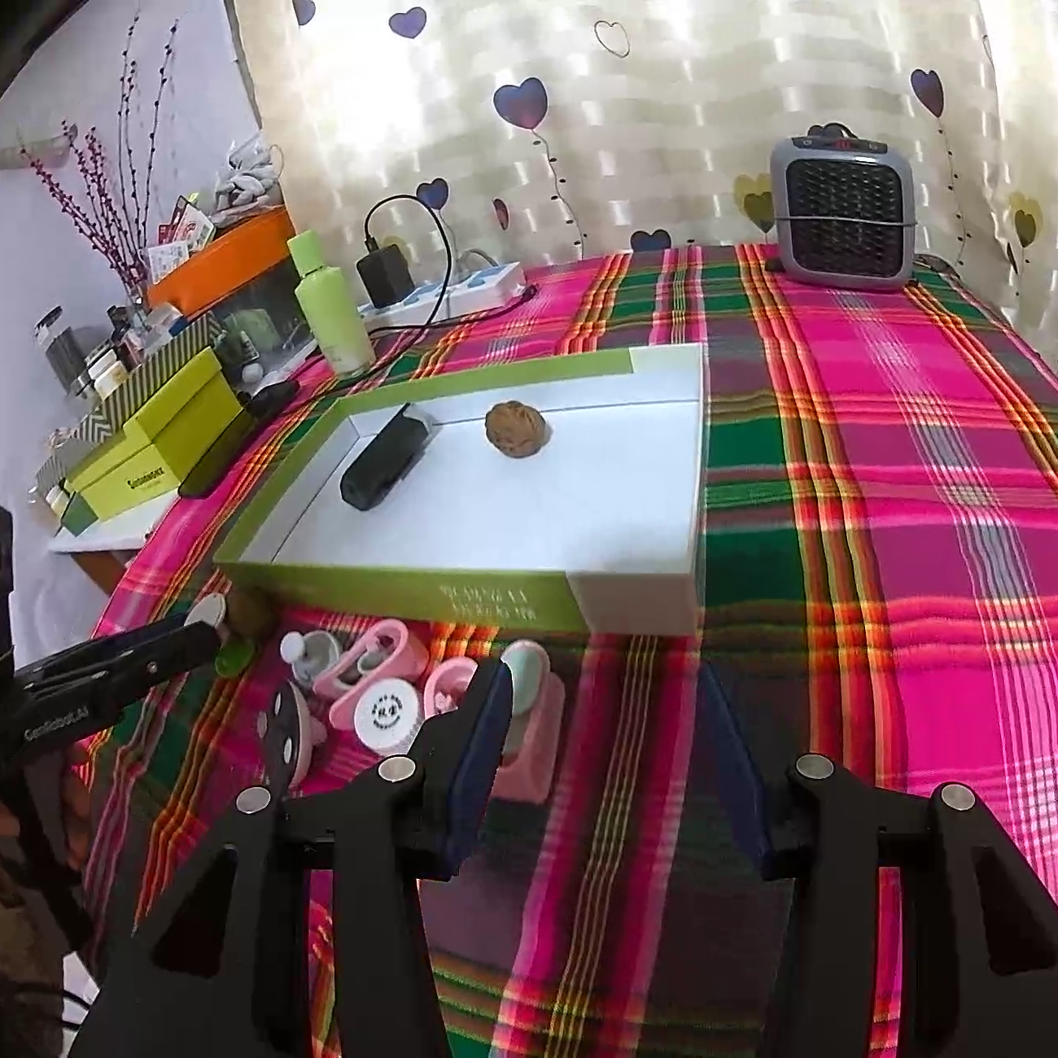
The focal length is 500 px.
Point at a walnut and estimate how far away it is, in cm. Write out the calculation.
Location: (514, 427)
Endpoints: (496, 448), (535, 409)
Size in pixels = sqrt((535 - 496)**2 + (448 - 409)**2) = 55 px
Actual size ~ 2.7 cm
Distance from the camera = focal length * actual size / size in pixels = 500 * 2.7 / 55 = 24.5 cm
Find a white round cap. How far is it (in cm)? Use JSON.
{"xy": [388, 714], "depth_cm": 15.0}
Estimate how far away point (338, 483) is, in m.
0.287
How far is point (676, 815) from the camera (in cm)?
12.9
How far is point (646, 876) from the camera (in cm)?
11.8
